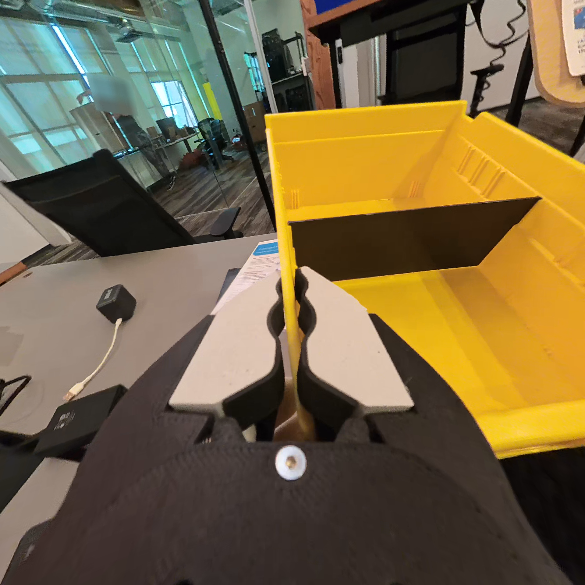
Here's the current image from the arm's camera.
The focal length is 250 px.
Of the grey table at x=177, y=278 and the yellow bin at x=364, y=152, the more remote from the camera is the grey table.
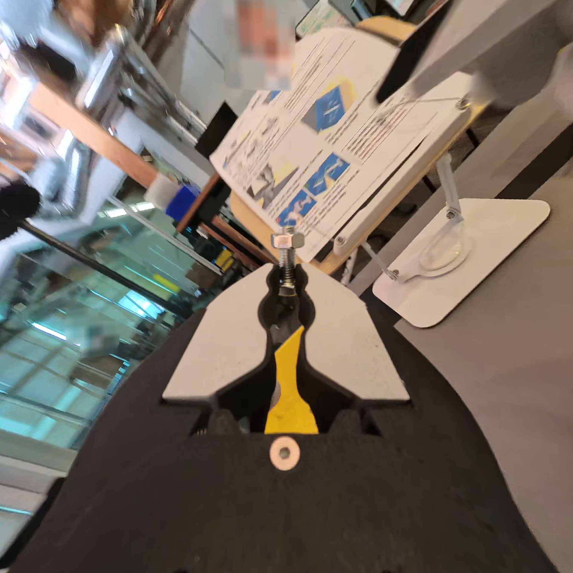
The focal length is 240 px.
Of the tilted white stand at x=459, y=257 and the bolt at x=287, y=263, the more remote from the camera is the tilted white stand.
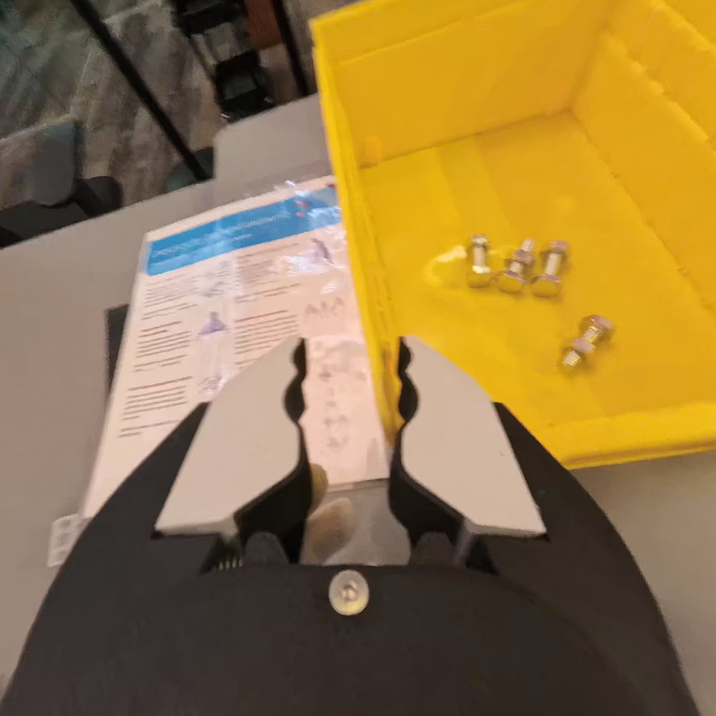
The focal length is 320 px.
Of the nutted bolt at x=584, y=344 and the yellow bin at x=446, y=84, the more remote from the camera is the yellow bin.
